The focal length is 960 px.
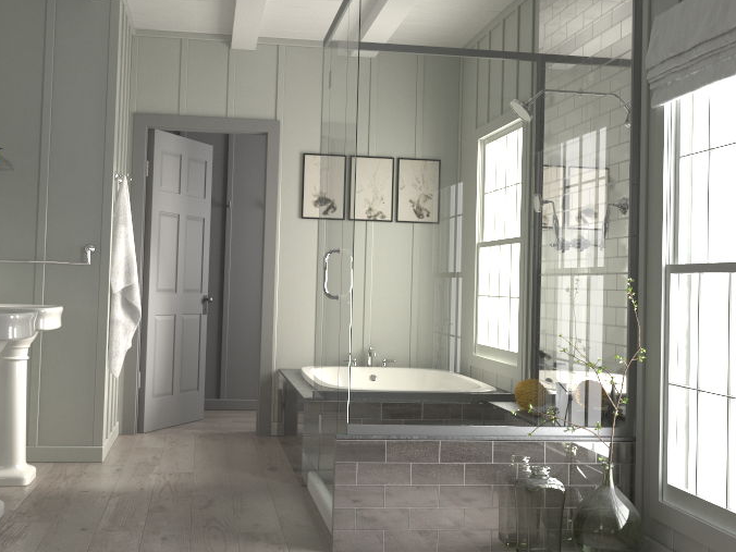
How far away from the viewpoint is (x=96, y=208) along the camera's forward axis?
5.51 m

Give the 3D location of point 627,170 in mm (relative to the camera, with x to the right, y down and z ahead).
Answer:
(1096, -447, 4086)

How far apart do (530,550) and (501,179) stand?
58.1 inches

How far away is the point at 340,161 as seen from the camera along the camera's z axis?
170 inches

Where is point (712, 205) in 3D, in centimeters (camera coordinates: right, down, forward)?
(126, -26, 356)

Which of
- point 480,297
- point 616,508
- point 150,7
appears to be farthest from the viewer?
point 150,7

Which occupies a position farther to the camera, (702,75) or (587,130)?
(587,130)

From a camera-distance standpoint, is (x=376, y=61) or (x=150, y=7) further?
(x=150, y=7)

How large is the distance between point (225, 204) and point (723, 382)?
17.2 ft

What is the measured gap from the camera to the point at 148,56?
21.5ft

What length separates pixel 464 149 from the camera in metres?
3.97

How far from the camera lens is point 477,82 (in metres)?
3.98

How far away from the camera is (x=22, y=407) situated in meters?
4.89

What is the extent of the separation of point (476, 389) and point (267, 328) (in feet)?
9.63

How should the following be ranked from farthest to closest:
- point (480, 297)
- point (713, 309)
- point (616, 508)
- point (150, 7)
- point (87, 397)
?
point (150, 7) > point (87, 397) > point (480, 297) > point (616, 508) > point (713, 309)

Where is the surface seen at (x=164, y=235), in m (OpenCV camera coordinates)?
(-1.44, -0.29, 6.77)

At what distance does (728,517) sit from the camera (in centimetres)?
334

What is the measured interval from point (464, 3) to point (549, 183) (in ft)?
2.71

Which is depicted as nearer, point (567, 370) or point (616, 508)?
point (616, 508)

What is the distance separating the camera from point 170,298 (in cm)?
686

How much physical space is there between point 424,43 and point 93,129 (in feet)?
7.91

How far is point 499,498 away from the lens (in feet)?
12.9

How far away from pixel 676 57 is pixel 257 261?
16.0ft
